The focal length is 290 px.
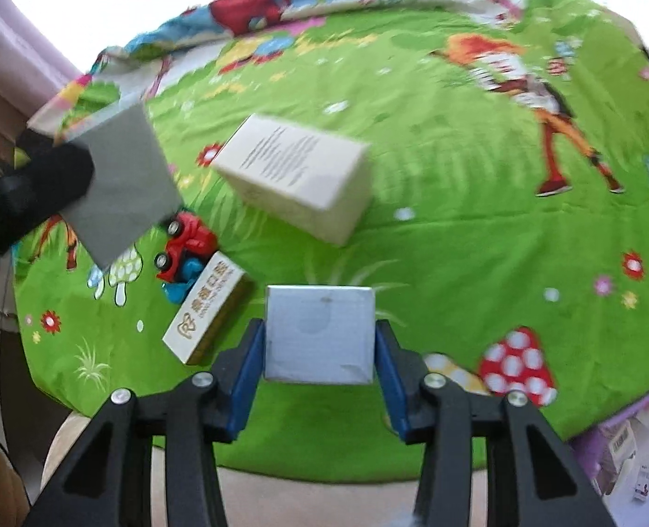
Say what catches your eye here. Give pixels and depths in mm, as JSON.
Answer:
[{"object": "green cartoon cloth", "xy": [479, 194], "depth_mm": 182}, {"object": "long white dental box", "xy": [206, 319], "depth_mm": 179}, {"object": "red toy car", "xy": [183, 249], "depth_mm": 186}, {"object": "large cream box", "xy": [297, 175], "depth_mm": 155}]

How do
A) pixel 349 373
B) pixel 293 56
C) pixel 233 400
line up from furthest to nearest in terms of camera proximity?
pixel 293 56 > pixel 349 373 > pixel 233 400

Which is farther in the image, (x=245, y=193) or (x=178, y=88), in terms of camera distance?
(x=178, y=88)

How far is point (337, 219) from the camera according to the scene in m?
0.16

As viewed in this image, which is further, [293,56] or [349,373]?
[293,56]

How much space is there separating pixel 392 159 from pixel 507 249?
0.353 feet

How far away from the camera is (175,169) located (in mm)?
258

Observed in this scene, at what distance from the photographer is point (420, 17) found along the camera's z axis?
0.922 feet

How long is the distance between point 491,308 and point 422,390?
10.9 cm

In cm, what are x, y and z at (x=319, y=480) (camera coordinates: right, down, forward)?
(-0.3, 13.9, 14.4)

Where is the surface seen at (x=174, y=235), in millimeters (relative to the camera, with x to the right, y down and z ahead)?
(-107, -20, 185)

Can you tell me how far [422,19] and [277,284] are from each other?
0.41m

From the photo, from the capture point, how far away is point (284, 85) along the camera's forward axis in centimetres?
26.7

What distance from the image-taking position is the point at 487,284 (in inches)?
6.41

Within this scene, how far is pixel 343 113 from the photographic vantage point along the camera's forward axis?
0.23 metres

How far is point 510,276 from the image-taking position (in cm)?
16.0

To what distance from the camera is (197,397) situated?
0.07 metres

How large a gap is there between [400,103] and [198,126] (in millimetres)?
217
